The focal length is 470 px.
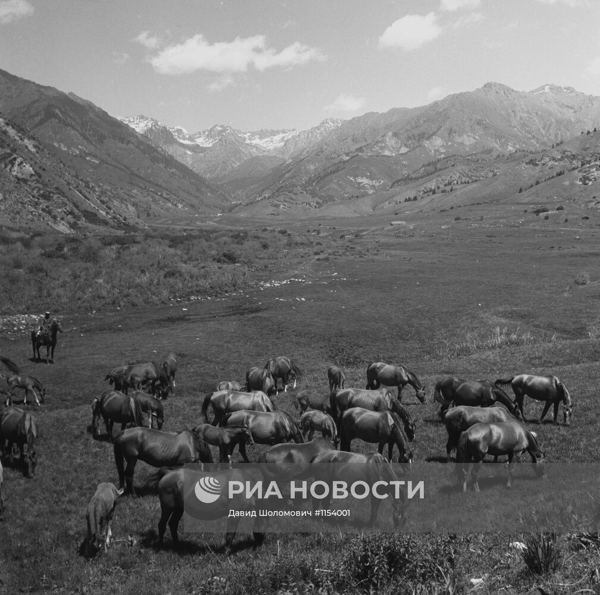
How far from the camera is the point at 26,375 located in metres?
26.1

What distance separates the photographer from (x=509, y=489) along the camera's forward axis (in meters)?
12.6

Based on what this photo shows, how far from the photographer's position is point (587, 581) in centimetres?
721

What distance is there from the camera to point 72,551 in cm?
1084

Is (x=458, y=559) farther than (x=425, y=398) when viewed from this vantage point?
No

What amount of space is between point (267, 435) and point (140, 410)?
555 centimetres

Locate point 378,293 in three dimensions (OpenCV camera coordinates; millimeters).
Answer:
(9520, -541, 56656)

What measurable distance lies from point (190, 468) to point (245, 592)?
16.9ft

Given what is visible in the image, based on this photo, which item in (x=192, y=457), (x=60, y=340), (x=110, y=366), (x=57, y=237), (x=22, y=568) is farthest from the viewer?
(x=57, y=237)

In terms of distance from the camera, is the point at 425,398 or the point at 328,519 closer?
the point at 328,519

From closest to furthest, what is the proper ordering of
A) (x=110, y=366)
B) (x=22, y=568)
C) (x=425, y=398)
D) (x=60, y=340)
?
1. (x=22, y=568)
2. (x=425, y=398)
3. (x=110, y=366)
4. (x=60, y=340)

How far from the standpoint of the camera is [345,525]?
11.4 metres

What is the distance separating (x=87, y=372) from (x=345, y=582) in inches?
1032

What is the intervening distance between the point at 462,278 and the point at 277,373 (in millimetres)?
45264

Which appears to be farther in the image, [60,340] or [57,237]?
[57,237]

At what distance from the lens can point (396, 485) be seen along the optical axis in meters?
11.5

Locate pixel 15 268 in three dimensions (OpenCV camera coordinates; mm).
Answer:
(-33898, -3503, 55594)

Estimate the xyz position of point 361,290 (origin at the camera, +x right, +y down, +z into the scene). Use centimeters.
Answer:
(774, -94, 5900)

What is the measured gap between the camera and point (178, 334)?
130 feet

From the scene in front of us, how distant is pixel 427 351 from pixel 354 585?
1171 inches

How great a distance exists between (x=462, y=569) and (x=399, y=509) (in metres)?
3.03

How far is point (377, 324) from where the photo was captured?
4256cm

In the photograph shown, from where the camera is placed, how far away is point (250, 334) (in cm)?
4019
